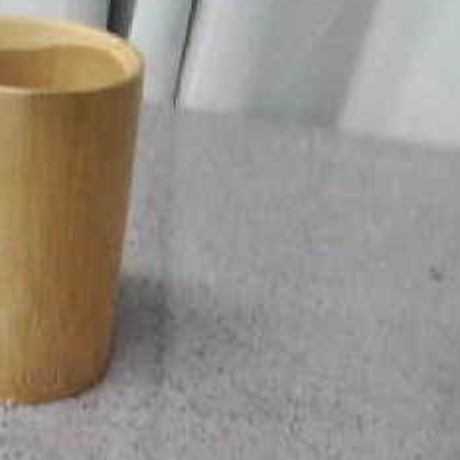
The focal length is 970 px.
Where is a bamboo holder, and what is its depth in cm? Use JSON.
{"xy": [28, 113], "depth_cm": 31.3}
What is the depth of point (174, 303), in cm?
46.5
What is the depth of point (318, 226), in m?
0.55
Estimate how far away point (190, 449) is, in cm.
37.4
